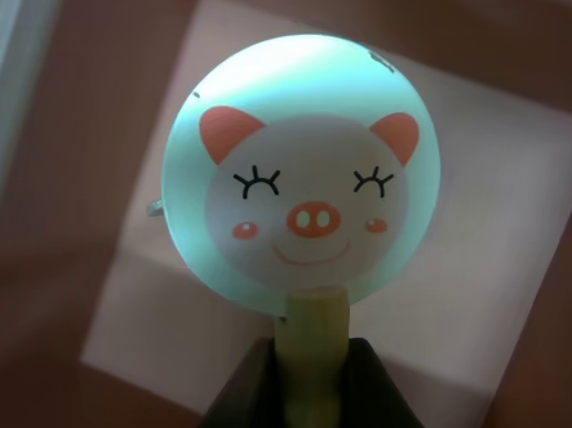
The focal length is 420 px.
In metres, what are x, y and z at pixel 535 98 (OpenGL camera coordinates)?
(0.105, 0.049, -0.170)

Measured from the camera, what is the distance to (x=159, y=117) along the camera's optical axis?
0.657 feet

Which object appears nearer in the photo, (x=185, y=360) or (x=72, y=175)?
(x=72, y=175)

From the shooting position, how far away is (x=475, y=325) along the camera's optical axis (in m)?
0.18

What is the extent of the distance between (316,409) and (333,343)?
0.044 feet

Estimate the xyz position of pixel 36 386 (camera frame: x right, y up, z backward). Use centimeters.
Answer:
(-10.5, -7.3, -18.2)

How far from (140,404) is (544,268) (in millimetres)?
193

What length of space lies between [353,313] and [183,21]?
15.4 centimetres

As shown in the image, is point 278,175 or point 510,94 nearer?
point 278,175

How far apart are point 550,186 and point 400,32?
9.1 centimetres

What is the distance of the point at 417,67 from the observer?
178mm

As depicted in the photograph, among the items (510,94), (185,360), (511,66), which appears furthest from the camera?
(185,360)

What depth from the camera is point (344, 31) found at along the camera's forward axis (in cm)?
17.9

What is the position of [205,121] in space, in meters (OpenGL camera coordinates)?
(-0.013, 0.015, -0.069)

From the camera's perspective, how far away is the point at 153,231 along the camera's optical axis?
206 millimetres

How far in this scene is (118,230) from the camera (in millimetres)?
205

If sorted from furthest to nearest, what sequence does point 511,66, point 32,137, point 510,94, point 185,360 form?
1. point 185,360
2. point 510,94
3. point 511,66
4. point 32,137

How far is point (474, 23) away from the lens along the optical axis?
0.442 ft

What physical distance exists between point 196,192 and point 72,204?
4.42 inches

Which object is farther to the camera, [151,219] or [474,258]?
[151,219]

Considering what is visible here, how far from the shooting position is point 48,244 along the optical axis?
15.6 centimetres

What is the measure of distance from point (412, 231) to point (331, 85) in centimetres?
3.1

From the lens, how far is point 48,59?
0.403 ft
